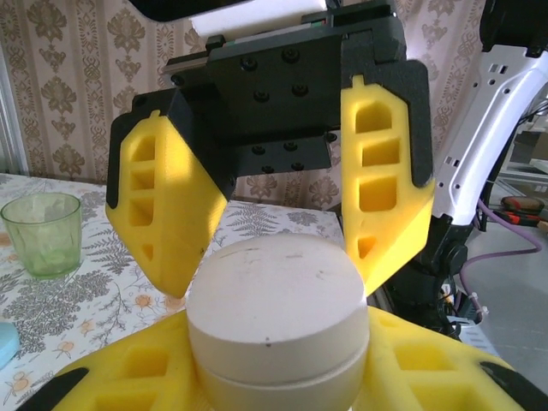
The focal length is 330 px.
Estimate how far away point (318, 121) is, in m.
0.14
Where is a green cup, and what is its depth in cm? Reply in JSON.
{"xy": [43, 232], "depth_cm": 38.8}
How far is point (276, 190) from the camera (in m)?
0.75
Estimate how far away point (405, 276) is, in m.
0.45
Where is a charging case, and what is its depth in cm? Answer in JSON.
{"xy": [274, 300], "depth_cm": 6.5}
